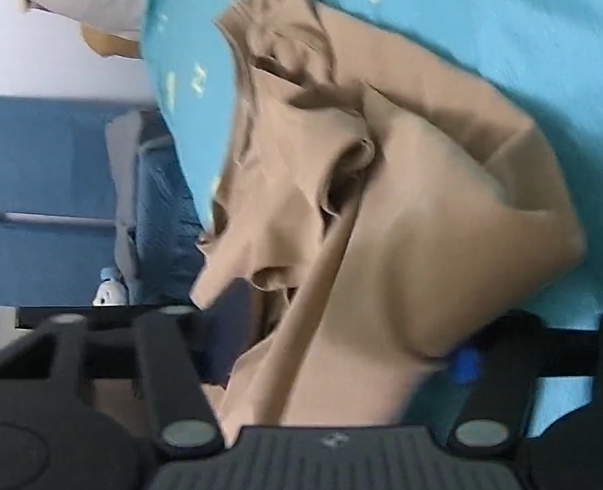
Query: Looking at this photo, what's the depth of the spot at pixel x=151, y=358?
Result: It's about 8.2 centimeters away.
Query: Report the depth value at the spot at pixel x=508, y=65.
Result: That's 17.7 centimeters.
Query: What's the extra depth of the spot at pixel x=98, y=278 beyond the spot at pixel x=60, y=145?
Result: Close to 27.6 centimeters.
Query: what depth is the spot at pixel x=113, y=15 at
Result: About 95.5 centimeters from the camera.
